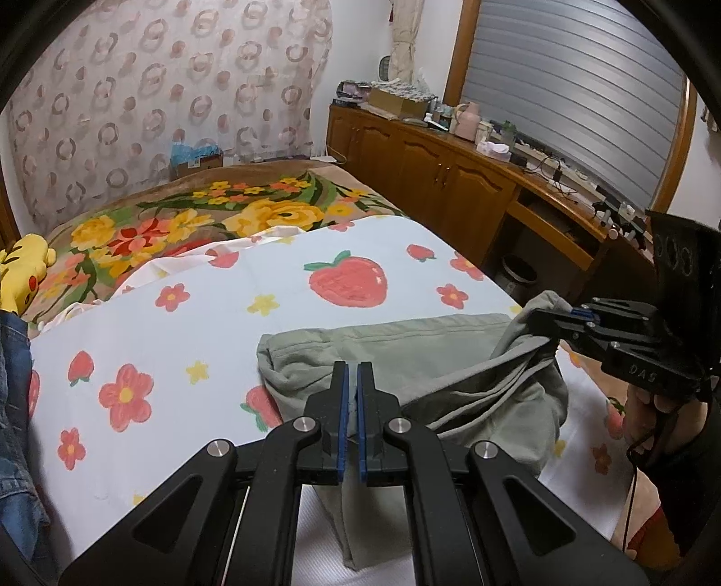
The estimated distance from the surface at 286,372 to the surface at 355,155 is 74.3 in.
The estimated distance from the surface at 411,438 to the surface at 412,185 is 61.3 in.
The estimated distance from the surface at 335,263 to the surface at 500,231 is 45.3 in.
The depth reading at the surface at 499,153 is 40.3 in.
